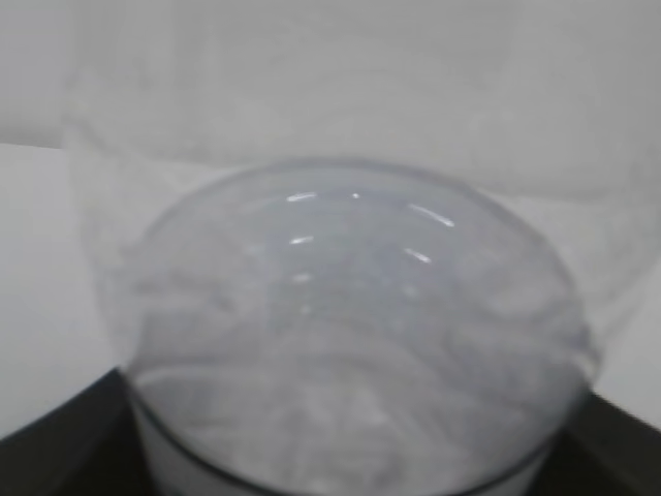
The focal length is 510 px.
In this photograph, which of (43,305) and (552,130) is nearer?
(43,305)

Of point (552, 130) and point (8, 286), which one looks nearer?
point (8, 286)

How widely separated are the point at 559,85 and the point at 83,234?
28.0cm

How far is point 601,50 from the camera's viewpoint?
11.14 inches

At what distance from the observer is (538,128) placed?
1.044ft

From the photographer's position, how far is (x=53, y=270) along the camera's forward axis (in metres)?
0.244

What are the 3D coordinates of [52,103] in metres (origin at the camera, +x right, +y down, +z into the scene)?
(-0.181, -0.081, 0.329)

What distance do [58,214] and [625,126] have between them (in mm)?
336

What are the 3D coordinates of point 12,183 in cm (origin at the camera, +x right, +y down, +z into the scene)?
(-18.7, -2.7, 29.9)

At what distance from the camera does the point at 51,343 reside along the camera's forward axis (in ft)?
0.687

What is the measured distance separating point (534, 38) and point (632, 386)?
0.186 m

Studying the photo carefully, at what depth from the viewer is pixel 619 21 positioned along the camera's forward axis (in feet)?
0.893

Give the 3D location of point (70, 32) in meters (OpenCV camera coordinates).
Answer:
(-0.153, -0.115, 0.299)

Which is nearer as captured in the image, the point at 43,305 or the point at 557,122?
the point at 43,305

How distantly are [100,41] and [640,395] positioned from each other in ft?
1.081

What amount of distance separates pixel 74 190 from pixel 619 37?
1.043ft

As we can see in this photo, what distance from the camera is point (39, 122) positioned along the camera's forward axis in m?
0.339

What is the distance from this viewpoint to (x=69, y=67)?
1.024 ft

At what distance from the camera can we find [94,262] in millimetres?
252

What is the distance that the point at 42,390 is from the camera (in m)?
0.192

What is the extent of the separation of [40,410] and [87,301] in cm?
5.6
